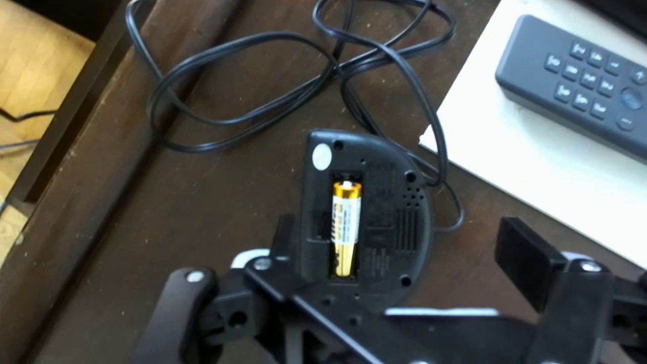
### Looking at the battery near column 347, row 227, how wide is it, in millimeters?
14 millimeters

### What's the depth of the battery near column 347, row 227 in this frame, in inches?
7.4 inches

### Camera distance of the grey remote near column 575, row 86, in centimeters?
18.4 centimeters

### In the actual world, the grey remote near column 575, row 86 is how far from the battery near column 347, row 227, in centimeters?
13.3 centimeters

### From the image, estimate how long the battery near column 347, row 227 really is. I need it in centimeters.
5.0 centimeters

